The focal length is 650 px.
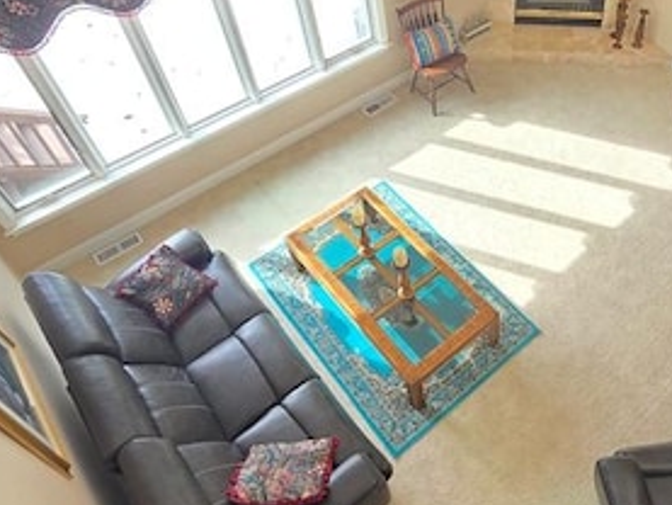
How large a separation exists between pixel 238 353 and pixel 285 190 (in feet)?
5.11

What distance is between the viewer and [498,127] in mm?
5092

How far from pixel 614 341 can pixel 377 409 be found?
150 centimetres

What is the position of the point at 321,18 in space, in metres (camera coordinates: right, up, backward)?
(-0.09, 1.85, -5.05)

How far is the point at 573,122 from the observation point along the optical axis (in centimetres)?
499

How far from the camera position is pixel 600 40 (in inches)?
213

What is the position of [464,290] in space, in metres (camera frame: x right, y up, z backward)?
(0.80, -0.22, -3.92)

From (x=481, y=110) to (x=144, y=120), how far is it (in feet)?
8.30

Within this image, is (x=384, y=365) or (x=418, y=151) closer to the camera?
(x=384, y=365)

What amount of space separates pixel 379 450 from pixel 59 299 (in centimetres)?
178

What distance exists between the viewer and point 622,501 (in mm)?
2842

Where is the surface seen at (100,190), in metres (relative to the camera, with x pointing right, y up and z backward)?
(-1.47, 0.46, -4.77)

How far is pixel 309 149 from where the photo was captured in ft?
17.4

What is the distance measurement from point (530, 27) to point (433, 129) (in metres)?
1.52

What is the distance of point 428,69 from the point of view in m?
5.11

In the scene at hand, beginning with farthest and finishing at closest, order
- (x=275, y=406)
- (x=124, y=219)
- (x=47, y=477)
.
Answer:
(x=124, y=219) > (x=275, y=406) > (x=47, y=477)

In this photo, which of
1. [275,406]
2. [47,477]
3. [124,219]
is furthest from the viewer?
[124,219]

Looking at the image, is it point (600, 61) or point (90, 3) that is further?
point (600, 61)

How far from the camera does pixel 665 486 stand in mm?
3010

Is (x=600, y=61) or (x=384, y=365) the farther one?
(x=600, y=61)

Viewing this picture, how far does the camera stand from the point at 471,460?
373cm

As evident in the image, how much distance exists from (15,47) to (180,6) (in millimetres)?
1126

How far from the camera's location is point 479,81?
17.9 ft
